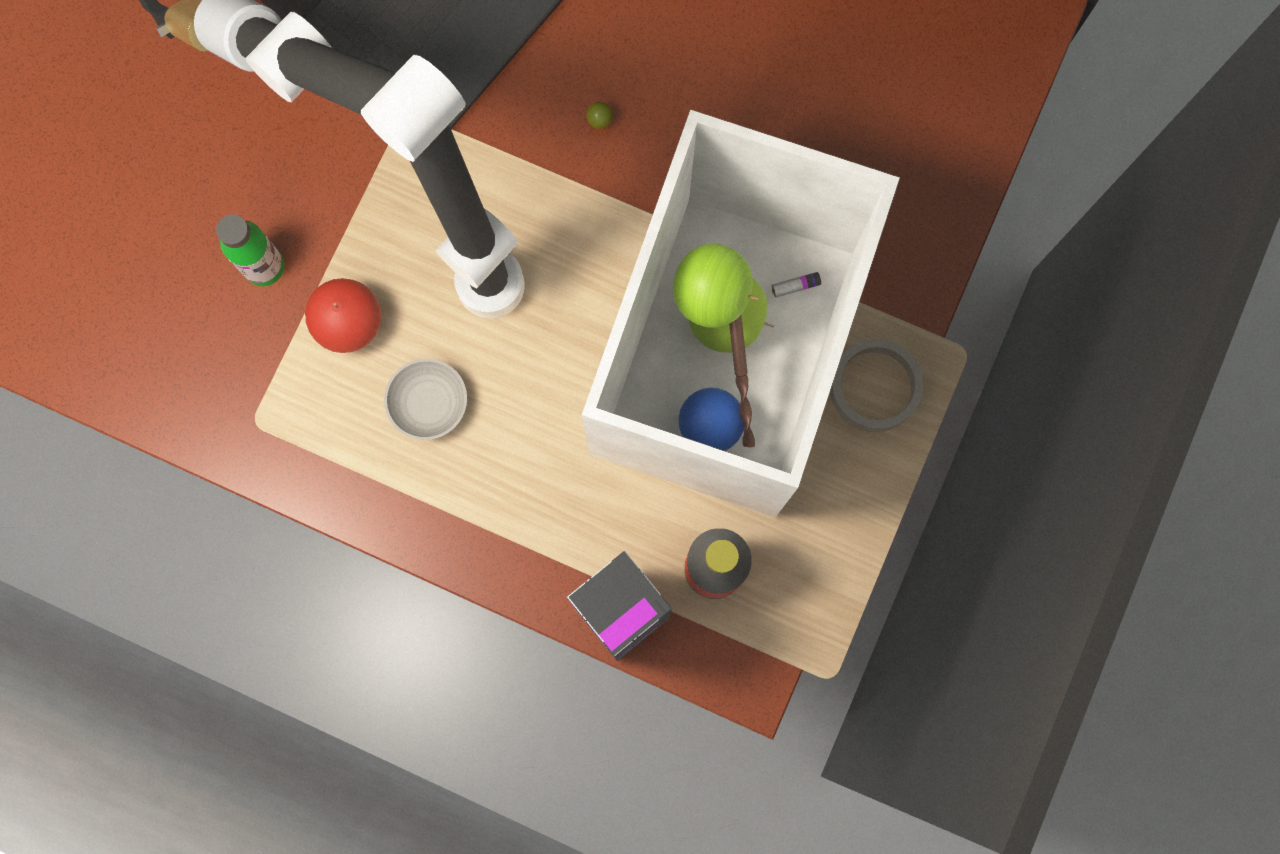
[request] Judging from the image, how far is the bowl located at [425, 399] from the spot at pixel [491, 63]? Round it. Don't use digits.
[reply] Thirty-seven centimetres
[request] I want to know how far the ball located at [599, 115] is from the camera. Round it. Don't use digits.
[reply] One hundred fifty-eight centimetres
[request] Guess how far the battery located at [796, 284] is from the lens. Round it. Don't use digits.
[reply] One hundred fifty-six centimetres
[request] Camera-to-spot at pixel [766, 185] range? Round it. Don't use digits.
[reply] One hundred forty-seven centimetres
